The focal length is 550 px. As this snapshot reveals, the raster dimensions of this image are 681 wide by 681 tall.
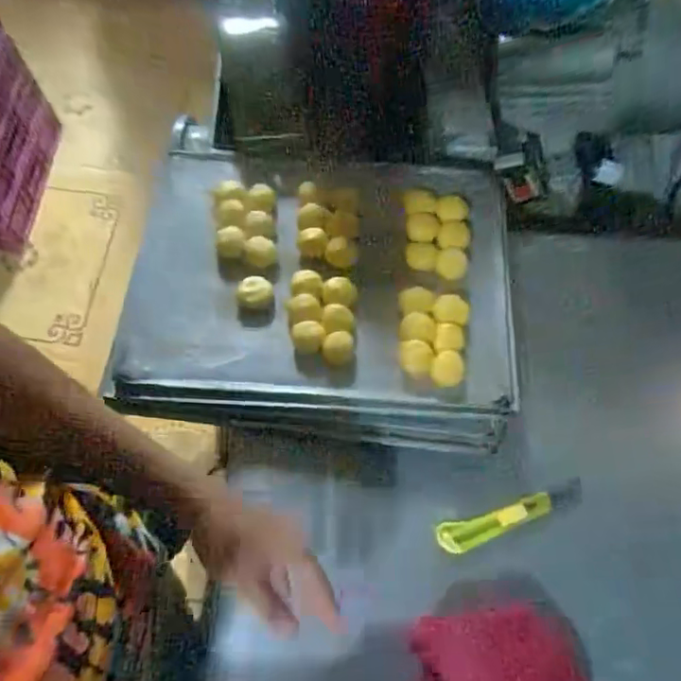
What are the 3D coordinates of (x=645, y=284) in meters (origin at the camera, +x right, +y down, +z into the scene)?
(0.484, -0.089, 0.875)

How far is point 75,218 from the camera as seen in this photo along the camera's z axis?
1597 mm

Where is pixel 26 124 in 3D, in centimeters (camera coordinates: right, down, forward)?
(-83.0, -57.2, 146.1)

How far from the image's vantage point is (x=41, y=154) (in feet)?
5.023

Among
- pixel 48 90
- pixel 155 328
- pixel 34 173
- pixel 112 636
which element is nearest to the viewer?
pixel 112 636

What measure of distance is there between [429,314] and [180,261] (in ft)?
1.017

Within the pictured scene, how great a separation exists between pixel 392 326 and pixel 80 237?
51.31 inches

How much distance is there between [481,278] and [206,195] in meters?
0.486

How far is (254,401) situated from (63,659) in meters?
0.319

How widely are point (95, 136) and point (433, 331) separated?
159.3cm

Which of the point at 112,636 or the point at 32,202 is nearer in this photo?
the point at 112,636

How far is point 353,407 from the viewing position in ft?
2.019

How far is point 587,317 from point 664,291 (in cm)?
11.8

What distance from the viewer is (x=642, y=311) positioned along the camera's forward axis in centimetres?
87.1

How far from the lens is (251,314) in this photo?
2.121 feet

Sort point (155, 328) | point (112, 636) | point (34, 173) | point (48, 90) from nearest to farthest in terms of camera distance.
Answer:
point (112, 636)
point (155, 328)
point (34, 173)
point (48, 90)

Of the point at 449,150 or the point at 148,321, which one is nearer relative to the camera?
the point at 148,321

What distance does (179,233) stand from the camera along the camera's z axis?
27.34 inches

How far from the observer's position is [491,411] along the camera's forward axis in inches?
24.42

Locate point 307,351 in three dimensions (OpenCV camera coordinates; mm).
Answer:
(-38, 13, 636)

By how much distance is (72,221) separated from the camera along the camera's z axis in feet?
5.243

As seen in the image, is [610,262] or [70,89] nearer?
[610,262]

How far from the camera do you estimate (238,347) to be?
634 mm
